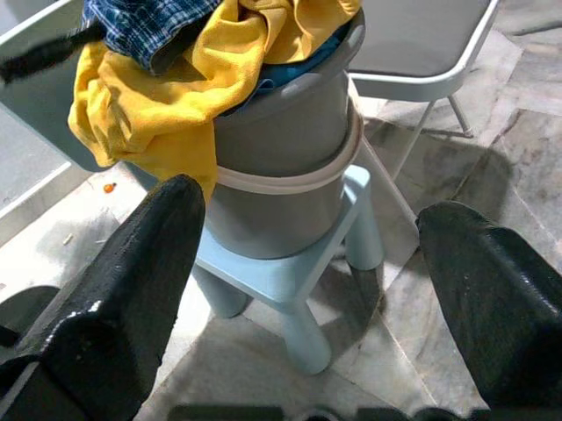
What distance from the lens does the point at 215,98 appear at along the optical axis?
0.284m

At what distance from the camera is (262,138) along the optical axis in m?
0.341

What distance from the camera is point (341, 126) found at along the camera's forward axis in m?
0.422

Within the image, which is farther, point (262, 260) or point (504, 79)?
point (504, 79)

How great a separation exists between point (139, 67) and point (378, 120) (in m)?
0.923

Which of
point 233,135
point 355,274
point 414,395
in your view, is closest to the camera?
point 233,135

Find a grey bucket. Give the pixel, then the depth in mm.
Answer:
(281, 140), 355 mm

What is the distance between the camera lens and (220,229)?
1.668 ft

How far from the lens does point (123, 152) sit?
294 mm

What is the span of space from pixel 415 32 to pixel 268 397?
75.9 cm

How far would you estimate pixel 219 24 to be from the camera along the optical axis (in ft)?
0.958

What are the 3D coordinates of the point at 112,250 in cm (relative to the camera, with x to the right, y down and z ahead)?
(-3.1, 0.8, 6.6)

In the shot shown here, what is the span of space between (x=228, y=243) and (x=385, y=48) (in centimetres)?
45.3

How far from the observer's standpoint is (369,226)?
28.52 inches

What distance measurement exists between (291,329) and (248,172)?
35.5cm

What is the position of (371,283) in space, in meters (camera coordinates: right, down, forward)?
(0.208, 0.173, 0.795)

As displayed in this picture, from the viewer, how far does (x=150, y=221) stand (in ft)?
0.239

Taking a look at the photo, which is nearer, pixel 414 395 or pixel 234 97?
pixel 234 97
